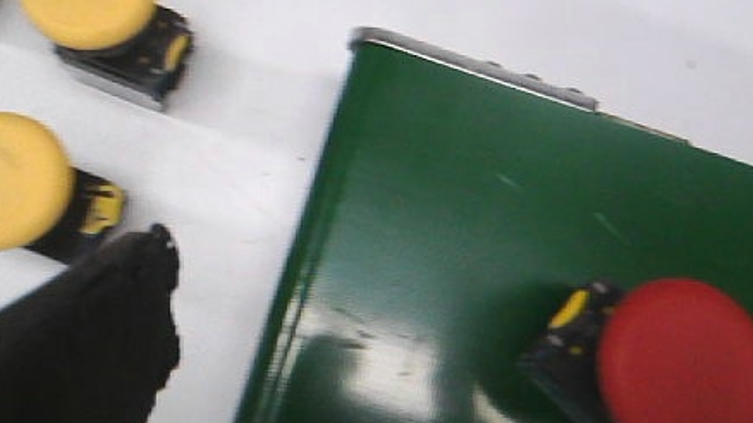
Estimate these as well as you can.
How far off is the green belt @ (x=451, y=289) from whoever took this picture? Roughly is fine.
~25 centimeters
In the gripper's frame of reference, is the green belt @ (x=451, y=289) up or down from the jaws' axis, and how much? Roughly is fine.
down by 7 centimeters
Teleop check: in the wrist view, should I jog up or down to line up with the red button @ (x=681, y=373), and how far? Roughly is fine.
down by 4 centimeters
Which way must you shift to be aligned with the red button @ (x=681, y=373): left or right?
right
